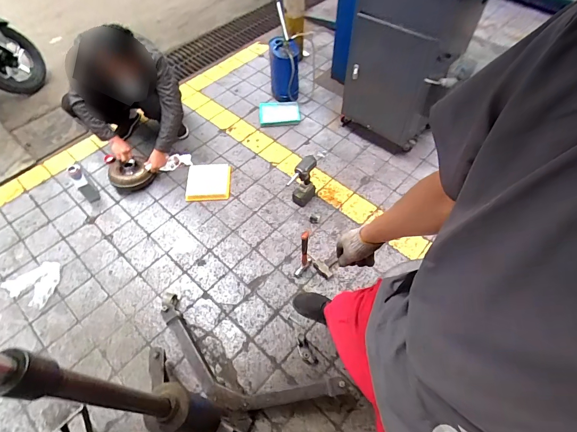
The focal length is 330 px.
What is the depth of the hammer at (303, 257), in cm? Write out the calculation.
Opposite edges: (308, 231), (299, 277)
Physical size across the view ≈ 20.5 cm
Size in pixels = √((308 − 299)² + (277 − 231)²) = 47 px
Distance = focal length × physical size / size in pixels = 330 × 20.5 / 47 = 143.9 cm
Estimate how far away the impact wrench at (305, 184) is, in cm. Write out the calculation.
Opposite edges: (305, 156), (303, 207)
Physical size across the view ≈ 25.5 cm
Size in pixels = √((305 − 303)² + (207 − 156)²) = 51 px
Distance = focal length × physical size / size in pixels = 330 × 25.5 / 51 = 165.0 cm
